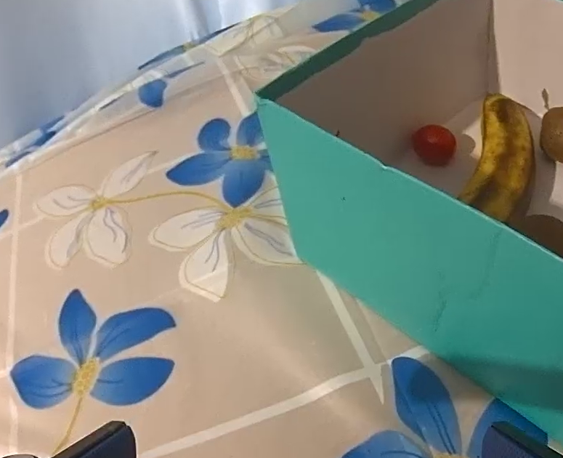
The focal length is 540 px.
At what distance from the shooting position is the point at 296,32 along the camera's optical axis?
1.614 feet

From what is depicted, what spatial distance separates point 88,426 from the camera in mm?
265

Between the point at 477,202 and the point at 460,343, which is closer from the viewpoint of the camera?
the point at 460,343

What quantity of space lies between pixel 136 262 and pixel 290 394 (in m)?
0.141

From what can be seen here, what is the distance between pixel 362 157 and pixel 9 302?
0.271 m

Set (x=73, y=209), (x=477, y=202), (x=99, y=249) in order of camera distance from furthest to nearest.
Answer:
(x=73, y=209), (x=99, y=249), (x=477, y=202)

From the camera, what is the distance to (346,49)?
266 millimetres

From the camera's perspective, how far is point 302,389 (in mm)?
257

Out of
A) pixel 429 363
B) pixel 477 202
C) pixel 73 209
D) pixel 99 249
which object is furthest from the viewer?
pixel 73 209

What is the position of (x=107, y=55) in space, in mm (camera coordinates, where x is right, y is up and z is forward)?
(-181, 185, 532)

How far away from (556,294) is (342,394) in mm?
125

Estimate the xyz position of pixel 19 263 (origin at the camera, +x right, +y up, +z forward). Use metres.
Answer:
(-0.192, -0.021, 0.366)

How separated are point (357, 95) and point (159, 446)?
0.210 m

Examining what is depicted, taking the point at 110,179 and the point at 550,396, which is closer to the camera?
the point at 550,396

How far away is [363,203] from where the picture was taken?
22.0 cm

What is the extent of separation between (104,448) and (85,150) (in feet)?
1.215

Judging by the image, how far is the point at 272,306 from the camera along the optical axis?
0.294 meters

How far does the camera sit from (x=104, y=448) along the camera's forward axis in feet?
0.381

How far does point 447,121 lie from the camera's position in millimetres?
364

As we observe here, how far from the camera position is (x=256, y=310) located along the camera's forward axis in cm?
29.4

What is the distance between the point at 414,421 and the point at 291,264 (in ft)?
0.382

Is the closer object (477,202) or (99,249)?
(477,202)

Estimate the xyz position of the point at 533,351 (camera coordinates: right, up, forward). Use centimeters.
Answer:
(9.5, -4.4, 18.6)
